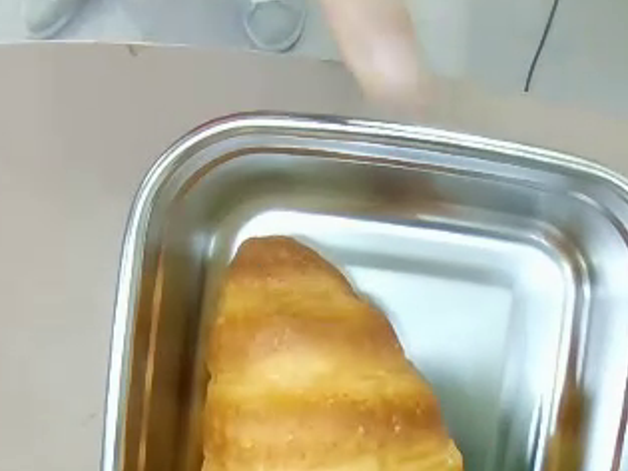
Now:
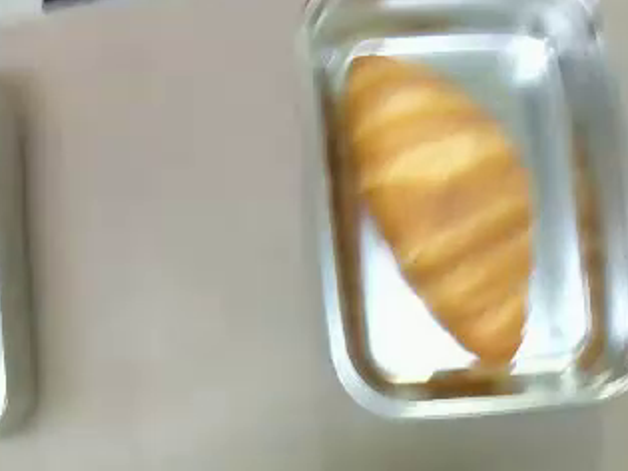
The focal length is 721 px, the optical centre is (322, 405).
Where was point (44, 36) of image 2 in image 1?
out of view
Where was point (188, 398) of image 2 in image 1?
out of view
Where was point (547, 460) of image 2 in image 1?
out of view
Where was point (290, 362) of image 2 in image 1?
out of view
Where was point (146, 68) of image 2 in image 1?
out of view
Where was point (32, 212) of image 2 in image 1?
out of view
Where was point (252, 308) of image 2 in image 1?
out of view
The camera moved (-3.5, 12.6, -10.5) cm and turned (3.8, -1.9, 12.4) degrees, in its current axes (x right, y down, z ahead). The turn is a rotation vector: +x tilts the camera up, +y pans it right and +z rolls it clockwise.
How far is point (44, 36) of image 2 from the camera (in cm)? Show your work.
Same point in image 1: out of view, so can't triangulate
Depth: about 31.4 cm
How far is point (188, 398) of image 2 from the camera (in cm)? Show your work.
Same point in image 1: out of view, so can't triangulate
Depth: about 32.9 cm
